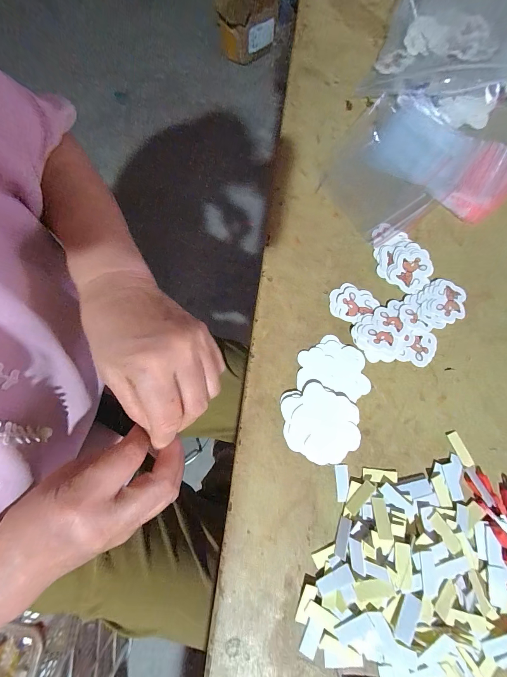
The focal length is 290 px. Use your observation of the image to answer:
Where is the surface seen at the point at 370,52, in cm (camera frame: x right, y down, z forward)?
(14.5, -35.4, 35.8)

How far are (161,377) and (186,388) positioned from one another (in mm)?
22

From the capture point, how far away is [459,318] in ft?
0.89

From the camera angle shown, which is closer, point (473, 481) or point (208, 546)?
point (473, 481)

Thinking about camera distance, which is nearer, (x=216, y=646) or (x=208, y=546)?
(x=216, y=646)

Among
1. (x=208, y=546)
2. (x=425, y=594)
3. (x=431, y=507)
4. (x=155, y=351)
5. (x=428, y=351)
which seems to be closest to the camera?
(x=155, y=351)

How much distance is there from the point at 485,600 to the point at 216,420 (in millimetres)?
292

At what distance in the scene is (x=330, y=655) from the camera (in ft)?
0.68

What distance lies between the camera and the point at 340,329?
0.27 m

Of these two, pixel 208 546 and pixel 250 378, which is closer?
pixel 250 378

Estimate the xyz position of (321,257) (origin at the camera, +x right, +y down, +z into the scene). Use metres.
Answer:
(0.068, -0.080, 0.287)

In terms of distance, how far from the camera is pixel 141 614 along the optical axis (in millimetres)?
310

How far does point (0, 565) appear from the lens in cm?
17.9

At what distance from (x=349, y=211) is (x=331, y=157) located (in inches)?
2.68

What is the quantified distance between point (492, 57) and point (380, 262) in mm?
301

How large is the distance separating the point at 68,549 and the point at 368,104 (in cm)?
50.0

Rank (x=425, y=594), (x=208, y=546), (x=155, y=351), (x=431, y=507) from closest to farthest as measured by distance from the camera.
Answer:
(x=155, y=351) → (x=425, y=594) → (x=431, y=507) → (x=208, y=546)

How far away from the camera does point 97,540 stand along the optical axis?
0.18 m

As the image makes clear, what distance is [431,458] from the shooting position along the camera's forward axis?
0.24 metres

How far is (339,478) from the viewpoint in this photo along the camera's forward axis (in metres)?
0.24

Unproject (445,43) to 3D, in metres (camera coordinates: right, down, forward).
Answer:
(0.230, -0.352, 0.346)

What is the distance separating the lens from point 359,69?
34.9 centimetres

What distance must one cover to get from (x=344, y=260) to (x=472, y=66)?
0.952 feet
